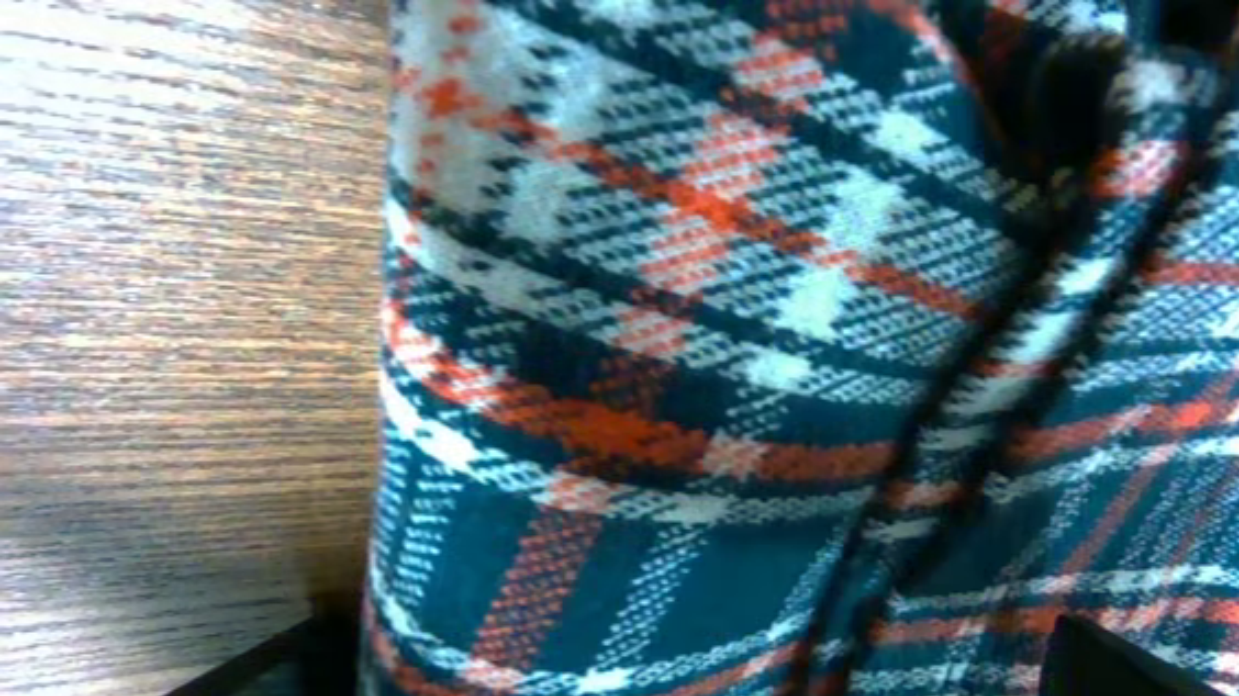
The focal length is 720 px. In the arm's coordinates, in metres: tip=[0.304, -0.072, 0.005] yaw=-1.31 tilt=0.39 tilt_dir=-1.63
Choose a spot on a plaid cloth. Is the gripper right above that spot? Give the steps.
Plaid cloth: pixel (895, 306)
Spot straight below the gripper: (698, 649)
Offset right in the image ≈ 0.018 m
Offset up in the image ≈ 0.050 m
Image right, in the arm's axes = (cos(yaw), sin(yaw)) = (cos(-1.31), sin(-1.31)) = (0.258, -0.966)
Image up, in the arm's axes = (-sin(yaw), cos(yaw)) = (0.966, 0.258)
Move = offset right × image right + offset up × image up = 0.018 × (0.258, -0.966) + 0.050 × (0.966, 0.258) = (0.053, -0.004) m
Goal = tip + move = (0.304, -0.072) + (0.053, -0.004) = (0.357, -0.076) m
Distance to move = √(0.053² + (-0.004)²) = 0.053 m
Lined up (within 0.02 m)? 0.053 ≥ 0.02, so no
